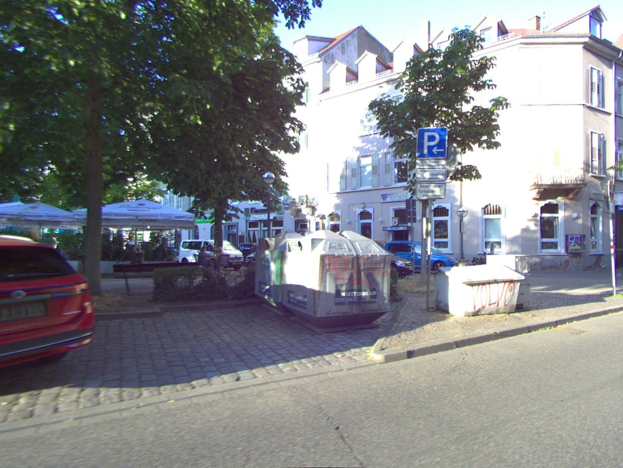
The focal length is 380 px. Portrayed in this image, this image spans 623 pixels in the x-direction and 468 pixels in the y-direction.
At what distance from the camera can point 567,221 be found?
72.7 feet

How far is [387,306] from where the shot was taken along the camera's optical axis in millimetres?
8151

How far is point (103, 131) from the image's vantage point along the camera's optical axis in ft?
32.3

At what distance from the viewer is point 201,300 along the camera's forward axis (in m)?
8.48

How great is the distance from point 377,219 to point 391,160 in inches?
167

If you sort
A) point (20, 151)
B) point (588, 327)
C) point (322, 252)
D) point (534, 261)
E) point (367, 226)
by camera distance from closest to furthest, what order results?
point (322, 252) < point (588, 327) < point (20, 151) < point (534, 261) < point (367, 226)

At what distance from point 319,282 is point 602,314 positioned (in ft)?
20.5

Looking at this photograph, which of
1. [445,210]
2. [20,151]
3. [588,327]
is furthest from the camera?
[445,210]

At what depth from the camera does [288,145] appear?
31.5 ft

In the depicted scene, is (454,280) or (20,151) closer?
(454,280)

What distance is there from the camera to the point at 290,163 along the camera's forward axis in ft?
111

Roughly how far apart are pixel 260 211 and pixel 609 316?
30563mm

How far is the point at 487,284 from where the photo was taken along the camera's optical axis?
291 inches

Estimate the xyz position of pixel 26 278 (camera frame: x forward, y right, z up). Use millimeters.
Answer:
(3750, -2712, -409)

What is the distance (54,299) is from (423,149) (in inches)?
259

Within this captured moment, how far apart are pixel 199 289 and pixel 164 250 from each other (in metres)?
7.19

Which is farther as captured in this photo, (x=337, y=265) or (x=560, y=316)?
(x=560, y=316)

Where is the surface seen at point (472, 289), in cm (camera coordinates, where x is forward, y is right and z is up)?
(729, 312, -104)

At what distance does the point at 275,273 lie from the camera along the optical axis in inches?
293

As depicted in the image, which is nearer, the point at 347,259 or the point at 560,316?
the point at 347,259

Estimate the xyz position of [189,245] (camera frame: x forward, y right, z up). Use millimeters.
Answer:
(25866, -8120, -743)

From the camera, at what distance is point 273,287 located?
754 centimetres

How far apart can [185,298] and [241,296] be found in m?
1.23
